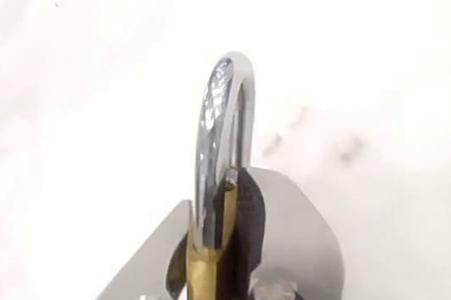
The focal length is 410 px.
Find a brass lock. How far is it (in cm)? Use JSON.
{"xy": [214, 186], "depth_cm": 9.0}
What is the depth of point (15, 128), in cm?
24.6
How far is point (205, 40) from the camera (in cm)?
17.9
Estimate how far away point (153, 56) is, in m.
0.19
